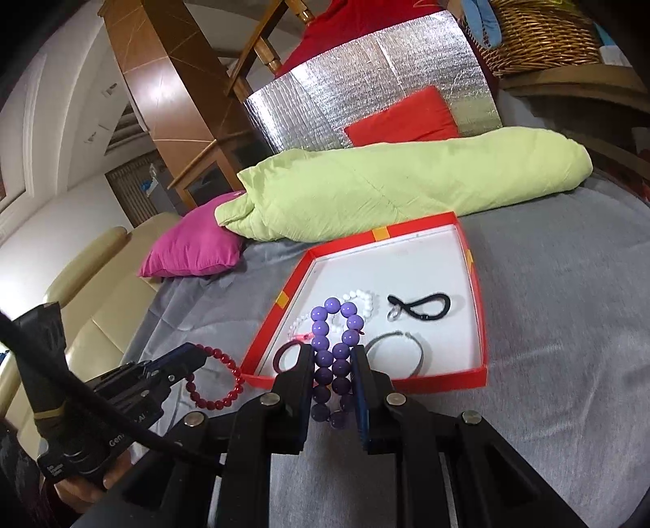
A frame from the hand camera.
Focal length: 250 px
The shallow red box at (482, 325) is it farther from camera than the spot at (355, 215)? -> no
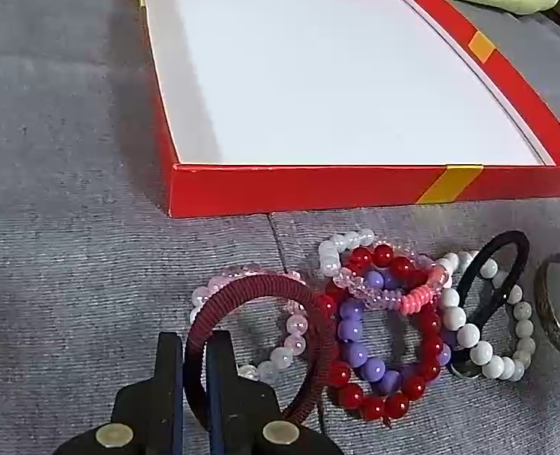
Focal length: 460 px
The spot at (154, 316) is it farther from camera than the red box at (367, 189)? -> no
